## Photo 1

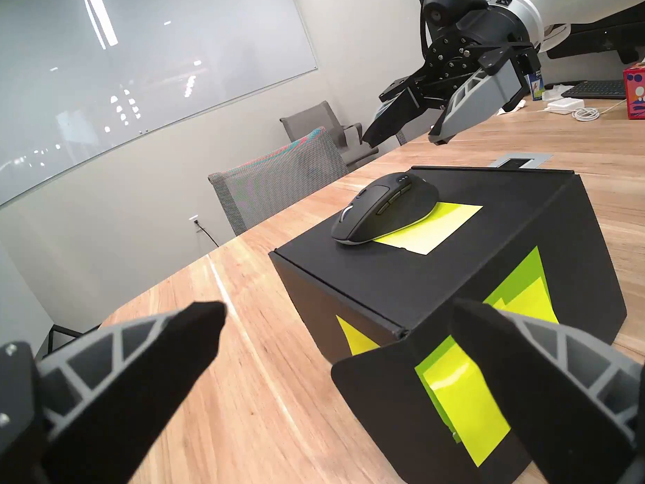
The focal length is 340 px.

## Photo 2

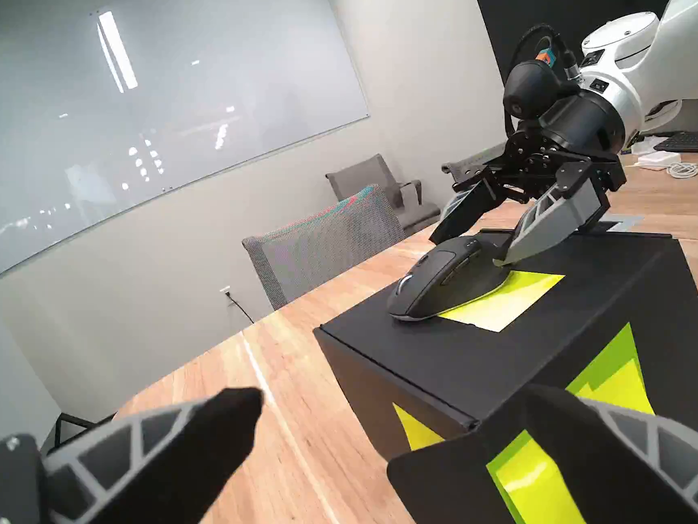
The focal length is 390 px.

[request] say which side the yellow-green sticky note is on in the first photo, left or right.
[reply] right
